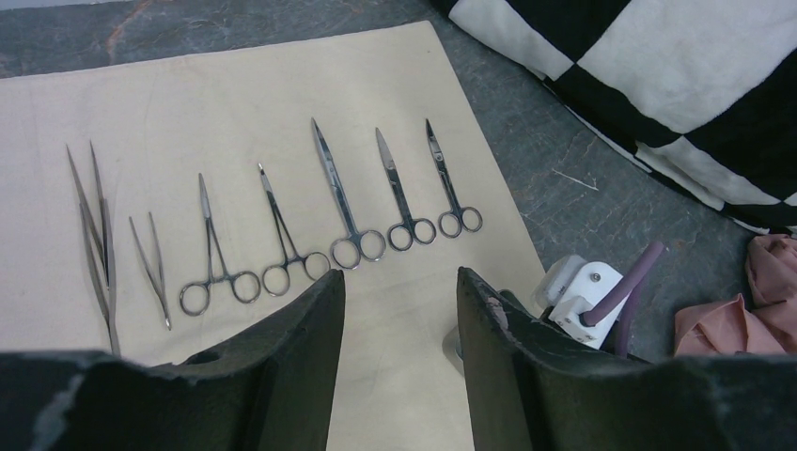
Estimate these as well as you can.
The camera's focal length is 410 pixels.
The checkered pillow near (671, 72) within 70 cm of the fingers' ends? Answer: Yes.
